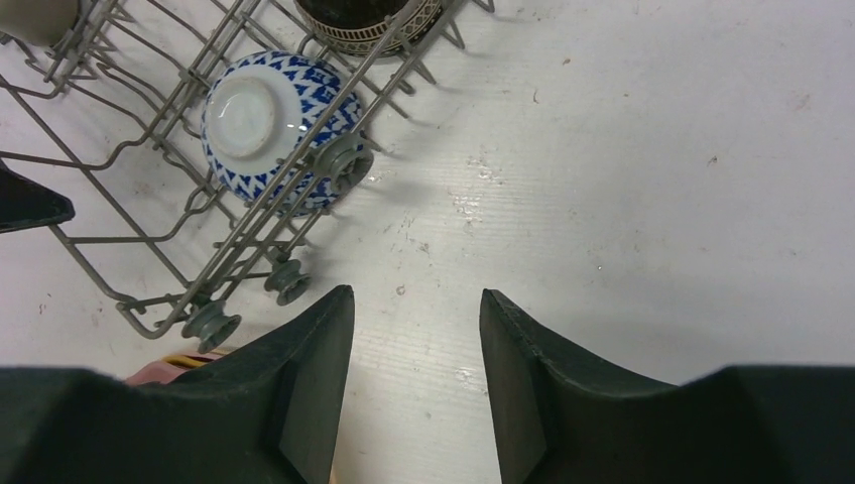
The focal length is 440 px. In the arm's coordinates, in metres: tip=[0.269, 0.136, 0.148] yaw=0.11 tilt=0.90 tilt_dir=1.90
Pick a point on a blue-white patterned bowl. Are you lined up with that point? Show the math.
Blue-white patterned bowl: pixel (274, 90)
Where the gripper would land if lowered straight down: (476, 269)
Error right in the picture ~ -0.115 m
Error up in the picture ~ 0.111 m
Picture right, in the arm's axes = (cos(yaw), sin(yaw)) = (cos(0.11), sin(0.11)) = (0.994, 0.110)
Picture up, in the arm's axes = (-sin(yaw), cos(yaw)) = (-0.110, 0.994)
Move = error right * picture right + error up * picture up = -0.115 * (0.994, 0.110) + 0.111 * (-0.110, 0.994) = (-0.127, 0.098) m
New position = tip + move = (0.269, 0.136) + (-0.127, 0.098) = (0.142, 0.234) m
Length of the move = sqrt((-0.127)**2 + 0.098**2) = 0.160 m
Lined up (within 0.02 m)? 0.160 >= 0.02, so no
